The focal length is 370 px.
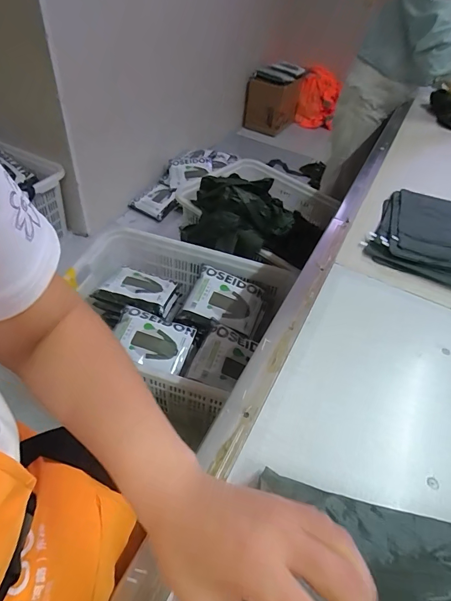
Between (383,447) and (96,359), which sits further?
(383,447)

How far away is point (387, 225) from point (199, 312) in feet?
2.200

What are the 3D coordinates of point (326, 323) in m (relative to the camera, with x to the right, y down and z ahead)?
(0.180, 0.040, 0.651)

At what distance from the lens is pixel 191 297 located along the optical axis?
1335 mm

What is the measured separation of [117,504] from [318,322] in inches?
16.35

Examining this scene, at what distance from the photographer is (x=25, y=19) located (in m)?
1.242

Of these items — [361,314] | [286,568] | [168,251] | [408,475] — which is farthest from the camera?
[168,251]

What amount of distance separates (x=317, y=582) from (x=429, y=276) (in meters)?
0.735

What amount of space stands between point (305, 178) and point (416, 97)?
3.328ft

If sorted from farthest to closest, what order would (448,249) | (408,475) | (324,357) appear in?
(448,249)
(324,357)
(408,475)

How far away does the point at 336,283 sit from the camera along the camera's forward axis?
2.371 feet

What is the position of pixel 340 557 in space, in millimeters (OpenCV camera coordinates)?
(59, 131, 186)

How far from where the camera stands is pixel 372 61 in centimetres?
160.2

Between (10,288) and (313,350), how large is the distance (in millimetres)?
479

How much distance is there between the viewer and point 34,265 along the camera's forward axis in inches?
10.39

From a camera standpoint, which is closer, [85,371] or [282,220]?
[85,371]

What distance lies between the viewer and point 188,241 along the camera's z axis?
1421 millimetres

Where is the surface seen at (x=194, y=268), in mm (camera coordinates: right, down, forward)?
(-120, -126, 1428)

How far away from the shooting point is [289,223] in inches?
54.89

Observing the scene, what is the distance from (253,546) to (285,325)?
0.472 meters

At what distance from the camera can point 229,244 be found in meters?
1.442

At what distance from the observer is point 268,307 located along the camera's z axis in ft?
4.637

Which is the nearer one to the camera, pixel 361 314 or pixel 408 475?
pixel 408 475
